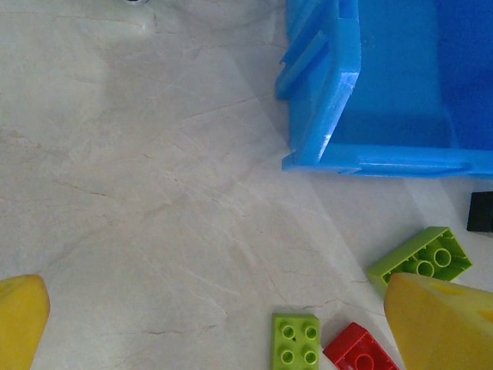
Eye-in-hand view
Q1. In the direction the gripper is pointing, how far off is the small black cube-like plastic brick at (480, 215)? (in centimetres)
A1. Only counting the approach direction, the small black cube-like plastic brick at (480, 215) is forward of the fingertip plane by 14.3 centimetres.

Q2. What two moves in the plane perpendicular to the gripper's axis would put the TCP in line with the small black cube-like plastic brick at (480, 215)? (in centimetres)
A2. To center the small black cube-like plastic brick at (480, 215) on the tool axis, the gripper moves 20.3 centimetres to the right and 7.3 centimetres down.

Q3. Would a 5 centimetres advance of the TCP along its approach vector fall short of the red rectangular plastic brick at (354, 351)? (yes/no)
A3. Yes.

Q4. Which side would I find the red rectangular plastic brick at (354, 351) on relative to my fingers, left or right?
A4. To line up with the red rectangular plastic brick at (354, 351), the gripper must shift right.

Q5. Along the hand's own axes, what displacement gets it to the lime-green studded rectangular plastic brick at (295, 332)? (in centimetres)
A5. The fingertips will meet the lime-green studded rectangular plastic brick at (295, 332) after a gripper-frame move of 5.6 centimetres to the right, 13.2 centimetres down and 8.9 centimetres forward.

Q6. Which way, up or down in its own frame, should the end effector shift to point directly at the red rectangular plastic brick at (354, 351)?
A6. In the tool frame, pointing straight at the red rectangular plastic brick at (354, 351) requires the gripper to move down.

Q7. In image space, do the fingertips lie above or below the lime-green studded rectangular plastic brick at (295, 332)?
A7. In the image, the fingertips are above the lime-green studded rectangular plastic brick at (295, 332).

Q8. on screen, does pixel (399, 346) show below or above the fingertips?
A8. In the picture, pixel (399, 346) is below the fingertips.

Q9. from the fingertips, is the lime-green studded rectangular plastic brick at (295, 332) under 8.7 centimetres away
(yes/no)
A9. No.

